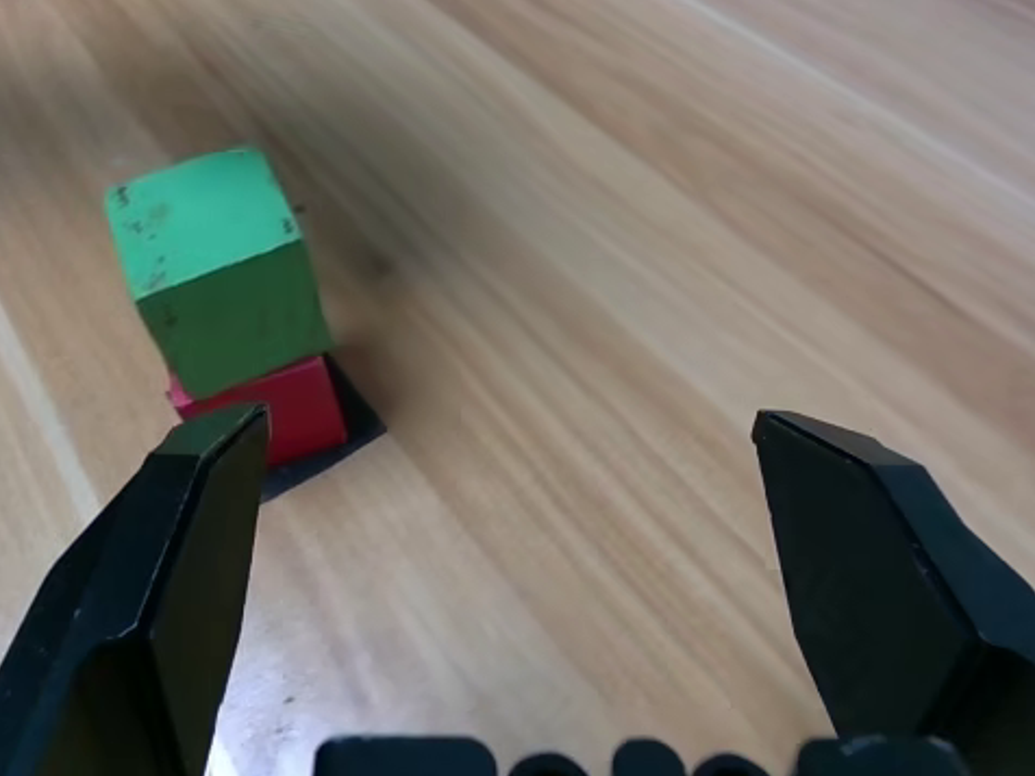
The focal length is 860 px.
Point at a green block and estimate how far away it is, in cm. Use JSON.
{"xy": [207, 238], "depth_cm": 19.8}
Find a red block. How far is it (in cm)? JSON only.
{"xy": [305, 418], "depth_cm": 23.8}
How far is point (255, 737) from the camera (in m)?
0.206
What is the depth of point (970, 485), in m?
0.229
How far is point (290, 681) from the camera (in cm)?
21.3
